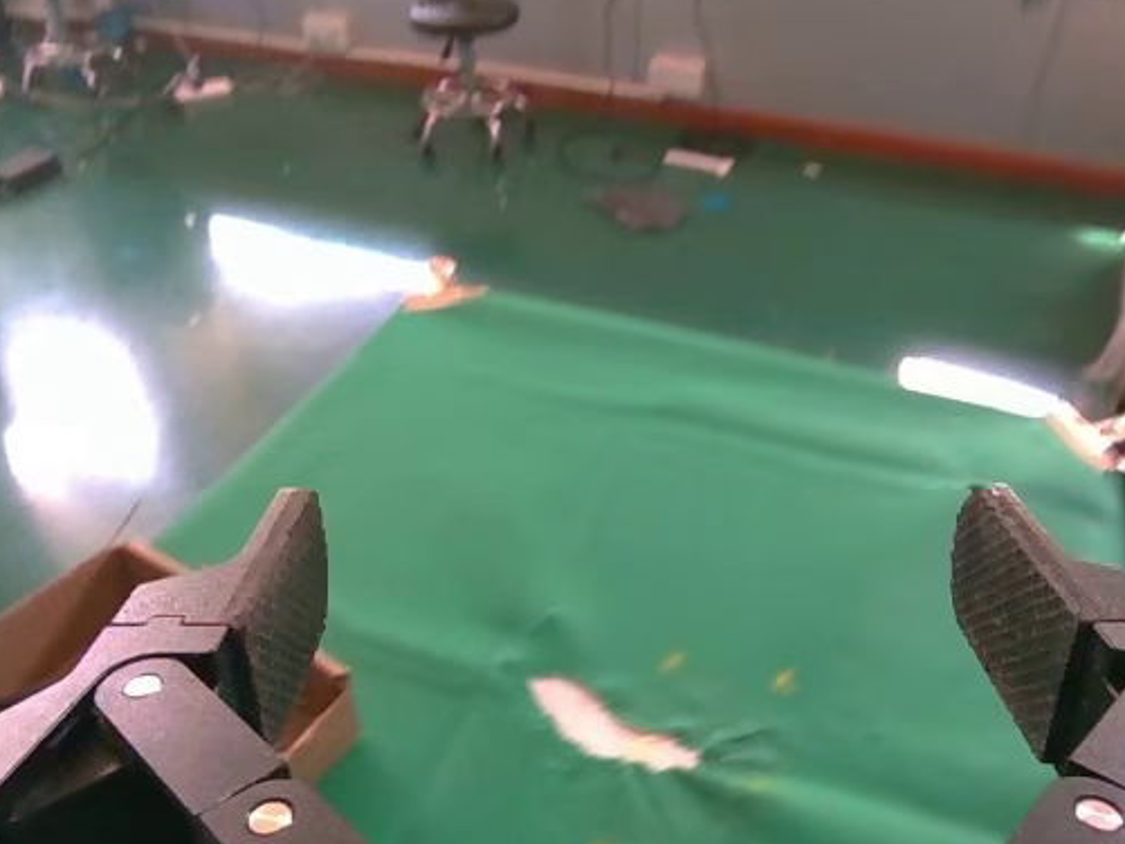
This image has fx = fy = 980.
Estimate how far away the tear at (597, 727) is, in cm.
53.8
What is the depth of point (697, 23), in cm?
308.2
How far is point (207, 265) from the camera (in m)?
2.521
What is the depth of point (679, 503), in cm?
66.5
